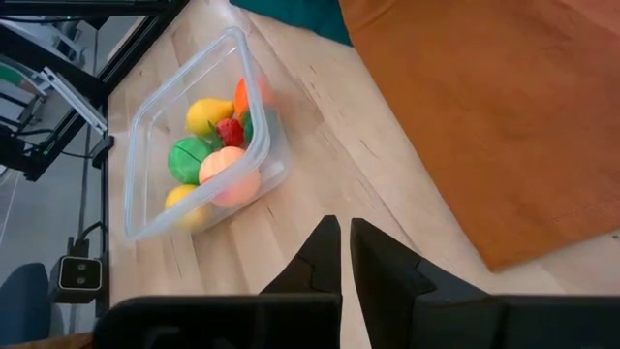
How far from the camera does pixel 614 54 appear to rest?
0.563ft

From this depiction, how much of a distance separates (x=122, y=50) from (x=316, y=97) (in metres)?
0.540

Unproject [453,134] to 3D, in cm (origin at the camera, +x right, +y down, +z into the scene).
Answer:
(9.9, -2.9, 21.1)

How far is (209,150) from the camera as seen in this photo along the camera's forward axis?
31.5 centimetres

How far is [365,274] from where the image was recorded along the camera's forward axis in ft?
0.268

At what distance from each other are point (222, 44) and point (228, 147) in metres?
0.112

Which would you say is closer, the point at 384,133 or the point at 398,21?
the point at 384,133

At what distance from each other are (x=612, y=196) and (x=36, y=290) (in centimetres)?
161.8

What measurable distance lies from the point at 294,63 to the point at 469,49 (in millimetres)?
178

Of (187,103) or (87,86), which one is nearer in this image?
(187,103)

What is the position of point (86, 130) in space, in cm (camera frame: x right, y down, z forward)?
(-45.8, -9.9, 64.8)

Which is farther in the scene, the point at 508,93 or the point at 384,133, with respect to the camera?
the point at 384,133

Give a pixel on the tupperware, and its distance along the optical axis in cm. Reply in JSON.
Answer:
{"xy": [135, 170], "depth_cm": 32.5}

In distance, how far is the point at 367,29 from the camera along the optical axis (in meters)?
0.289

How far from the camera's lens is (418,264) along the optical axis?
7.2 centimetres

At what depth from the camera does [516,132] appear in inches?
7.43

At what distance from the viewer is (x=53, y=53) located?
569mm

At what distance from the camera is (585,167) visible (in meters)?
0.164
